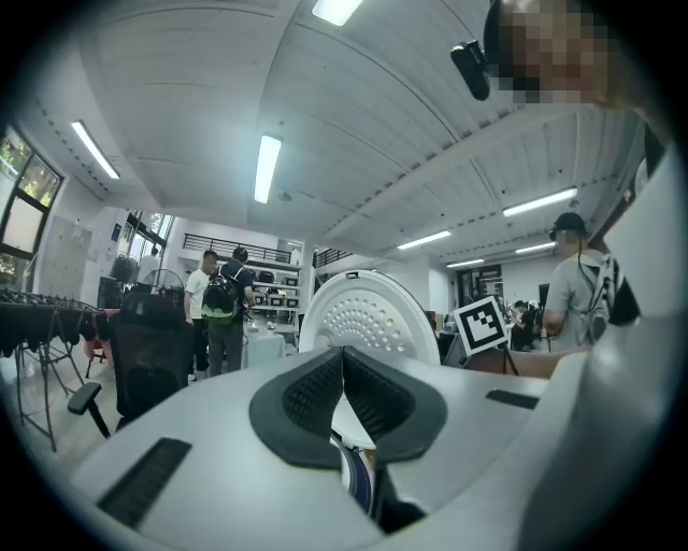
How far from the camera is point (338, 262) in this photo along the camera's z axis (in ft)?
18.663

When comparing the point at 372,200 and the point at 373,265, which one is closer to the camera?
the point at 372,200

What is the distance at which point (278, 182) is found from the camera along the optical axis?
210.0cm

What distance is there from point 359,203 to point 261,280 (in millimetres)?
2183

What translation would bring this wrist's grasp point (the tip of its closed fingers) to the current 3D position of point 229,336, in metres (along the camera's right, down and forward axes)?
(-1.170, 0.627, 1.292)

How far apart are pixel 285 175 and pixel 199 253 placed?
6336 mm

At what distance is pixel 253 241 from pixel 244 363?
6823mm

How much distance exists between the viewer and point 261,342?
5.896 feet

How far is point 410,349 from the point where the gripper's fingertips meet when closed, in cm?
9.7

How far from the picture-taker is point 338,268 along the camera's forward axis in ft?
18.635

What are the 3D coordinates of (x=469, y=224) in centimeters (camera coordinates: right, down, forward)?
(260.8, -94.6, 278.1)

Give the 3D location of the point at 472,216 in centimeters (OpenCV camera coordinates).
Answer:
(251.1, -103.3, 256.3)

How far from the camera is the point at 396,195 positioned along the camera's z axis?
2096 millimetres

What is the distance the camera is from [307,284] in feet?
10.996

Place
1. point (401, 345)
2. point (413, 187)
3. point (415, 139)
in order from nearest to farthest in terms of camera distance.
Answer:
point (401, 345) → point (415, 139) → point (413, 187)

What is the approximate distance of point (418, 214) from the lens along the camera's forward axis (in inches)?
109.27

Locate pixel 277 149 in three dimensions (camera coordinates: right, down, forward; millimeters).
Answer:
(-574, -1077, 1187)

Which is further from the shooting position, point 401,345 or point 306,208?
point 306,208

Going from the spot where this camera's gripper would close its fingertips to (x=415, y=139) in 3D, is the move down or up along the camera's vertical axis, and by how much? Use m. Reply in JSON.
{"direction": "up", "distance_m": 1.425}

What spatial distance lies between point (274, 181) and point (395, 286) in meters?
2.510

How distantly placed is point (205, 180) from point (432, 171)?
3.115 m

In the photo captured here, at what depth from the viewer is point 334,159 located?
5.646 ft

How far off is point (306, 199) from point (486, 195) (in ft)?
9.571

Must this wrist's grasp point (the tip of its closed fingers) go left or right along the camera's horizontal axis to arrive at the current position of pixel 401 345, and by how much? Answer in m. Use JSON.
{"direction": "right", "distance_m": 0.062}

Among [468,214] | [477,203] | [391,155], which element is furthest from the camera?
[468,214]

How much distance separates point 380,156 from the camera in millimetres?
1637

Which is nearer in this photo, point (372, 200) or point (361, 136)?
point (361, 136)
